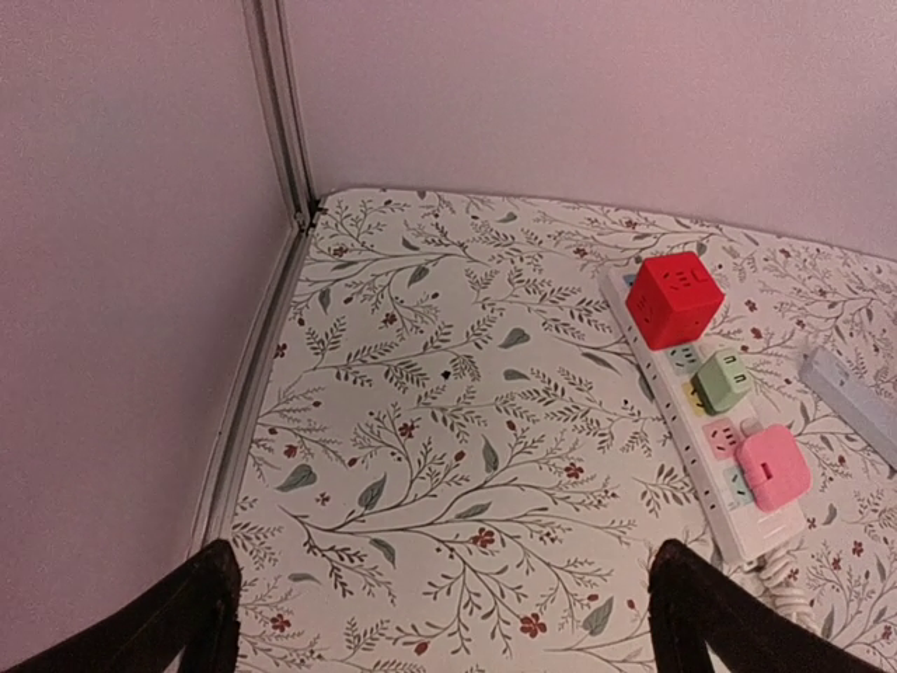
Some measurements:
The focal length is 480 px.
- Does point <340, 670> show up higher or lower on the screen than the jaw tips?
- In the shot, point <340, 670> appears lower than the jaw tips.
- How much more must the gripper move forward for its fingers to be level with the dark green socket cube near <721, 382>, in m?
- About 0.227 meters, forward only.
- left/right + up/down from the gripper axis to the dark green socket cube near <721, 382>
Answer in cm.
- The in-plane displacement from the gripper axis to the dark green socket cube near <721, 382> amounts to 22.0 centimeters to the right and 9.2 centimeters down.
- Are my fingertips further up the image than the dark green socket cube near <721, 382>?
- No.
